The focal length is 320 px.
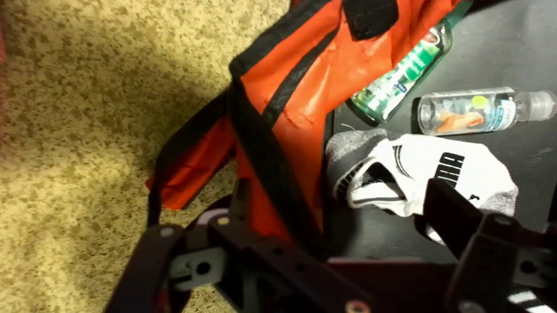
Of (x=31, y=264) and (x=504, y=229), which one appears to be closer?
(x=504, y=229)

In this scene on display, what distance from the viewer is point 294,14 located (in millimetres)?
197

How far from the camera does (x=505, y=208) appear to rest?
0.282m

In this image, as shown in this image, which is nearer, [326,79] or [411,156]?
[326,79]

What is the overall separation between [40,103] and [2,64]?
4.4 centimetres

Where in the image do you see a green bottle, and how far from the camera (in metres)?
(404,74), 0.248 metres

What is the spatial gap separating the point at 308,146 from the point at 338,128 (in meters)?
0.050

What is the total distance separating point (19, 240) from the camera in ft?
0.967

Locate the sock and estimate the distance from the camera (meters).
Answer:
[461,160], 0.267 meters

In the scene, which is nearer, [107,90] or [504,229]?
[504,229]

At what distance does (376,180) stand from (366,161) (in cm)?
3.4

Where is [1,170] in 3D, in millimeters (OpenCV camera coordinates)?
(-251, 12, 288)

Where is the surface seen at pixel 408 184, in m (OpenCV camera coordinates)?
(0.104, 0.022, 0.258)

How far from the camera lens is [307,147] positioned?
9.47 inches

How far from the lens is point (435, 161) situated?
0.270 meters

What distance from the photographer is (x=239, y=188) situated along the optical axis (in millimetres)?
142

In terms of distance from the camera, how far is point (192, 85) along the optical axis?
28.1 cm

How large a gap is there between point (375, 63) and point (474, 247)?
178mm

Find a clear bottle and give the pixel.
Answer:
[465, 110]

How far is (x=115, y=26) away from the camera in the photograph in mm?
275
